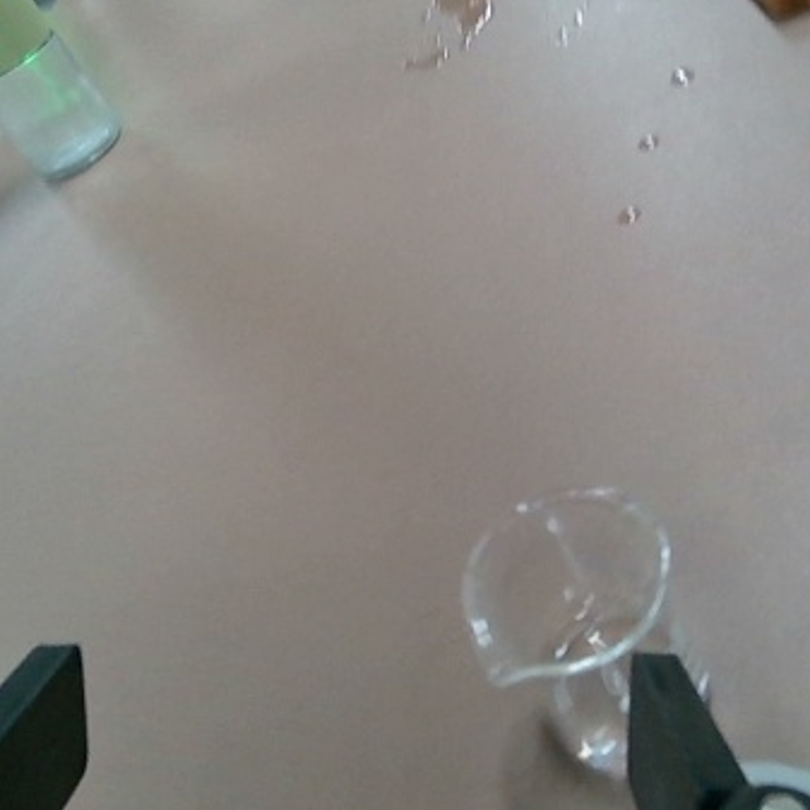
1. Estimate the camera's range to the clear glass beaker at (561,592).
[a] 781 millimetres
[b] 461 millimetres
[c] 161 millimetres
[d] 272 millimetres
d
